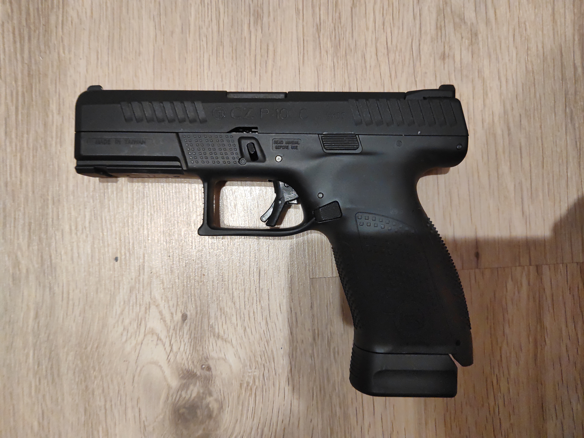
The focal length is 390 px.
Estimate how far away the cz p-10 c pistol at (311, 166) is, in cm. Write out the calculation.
Endpoints: (75, 150), (467, 150)
Actual size ≈ 19.4 cm
Size in the image = 467 - 75 = 392 px
Depth = focal length * actual size / size in the image = 390 * 19.4 / 392 = 19.3 cm
